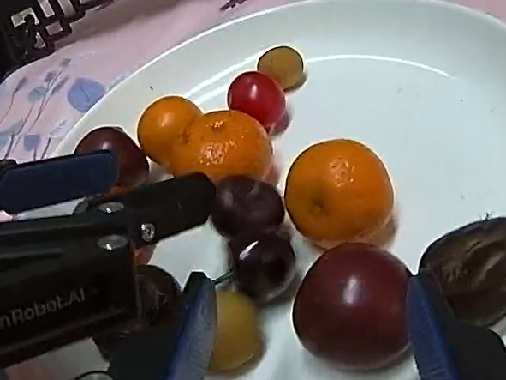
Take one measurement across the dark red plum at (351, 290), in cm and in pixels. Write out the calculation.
Actual size ≈ 4.0 cm
Edge pixels: (348, 370), (353, 241)
Apparent size = √((353 - 348)² + (370 - 241)²) = 129 px
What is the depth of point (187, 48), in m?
0.31
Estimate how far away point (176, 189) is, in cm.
16.5
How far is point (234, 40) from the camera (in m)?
0.31
